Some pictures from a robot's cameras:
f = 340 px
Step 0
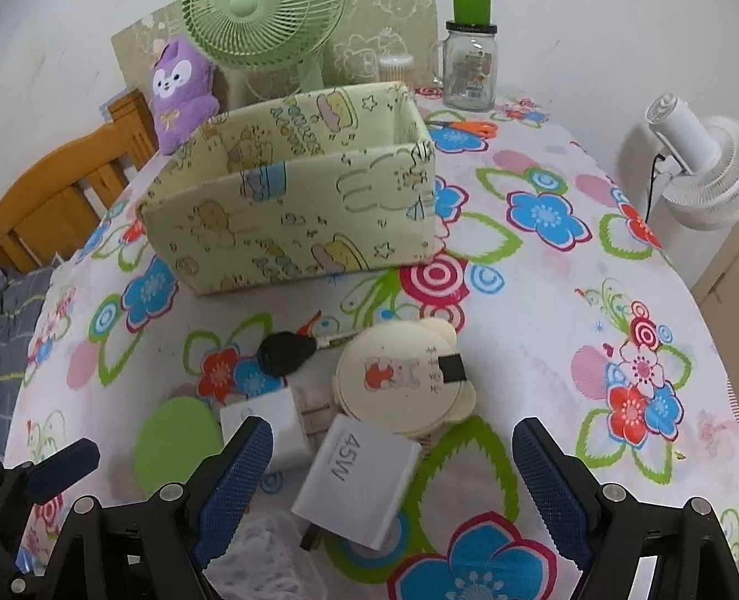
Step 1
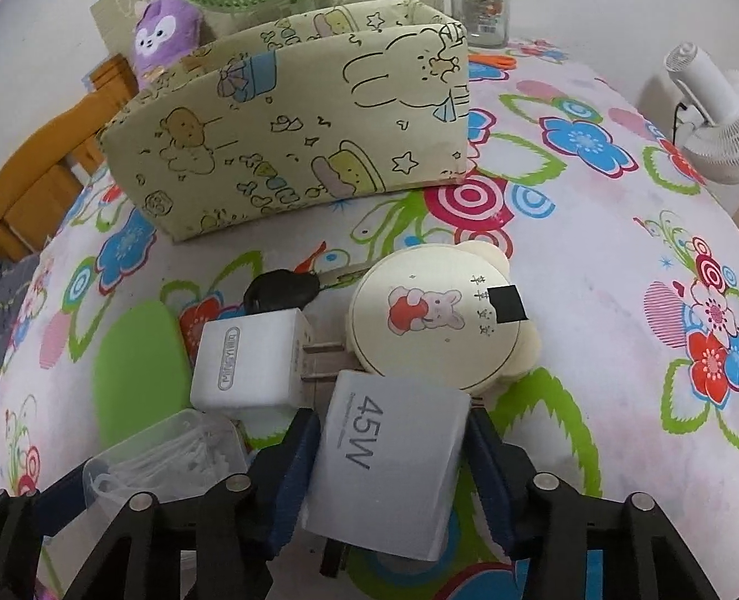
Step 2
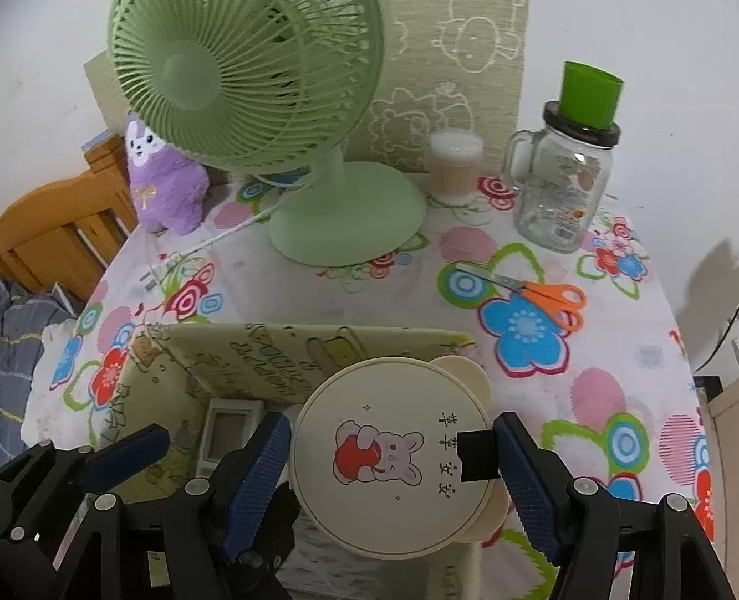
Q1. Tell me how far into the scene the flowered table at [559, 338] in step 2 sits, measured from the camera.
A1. 0.252 m

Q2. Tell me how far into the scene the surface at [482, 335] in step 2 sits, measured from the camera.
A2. 0.263 m

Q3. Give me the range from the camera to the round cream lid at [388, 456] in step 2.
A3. 0.107 m

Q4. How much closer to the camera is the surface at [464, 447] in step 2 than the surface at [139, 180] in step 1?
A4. 0.051 m

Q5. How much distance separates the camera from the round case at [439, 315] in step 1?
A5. 0.137 m

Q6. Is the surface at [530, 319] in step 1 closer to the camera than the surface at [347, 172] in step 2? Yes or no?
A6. yes

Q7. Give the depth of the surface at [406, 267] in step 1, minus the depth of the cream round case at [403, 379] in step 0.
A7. -0.034 m

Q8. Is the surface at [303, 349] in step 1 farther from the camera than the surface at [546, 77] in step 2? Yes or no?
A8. no

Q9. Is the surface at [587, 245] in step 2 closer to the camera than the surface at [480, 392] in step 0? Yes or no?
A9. no

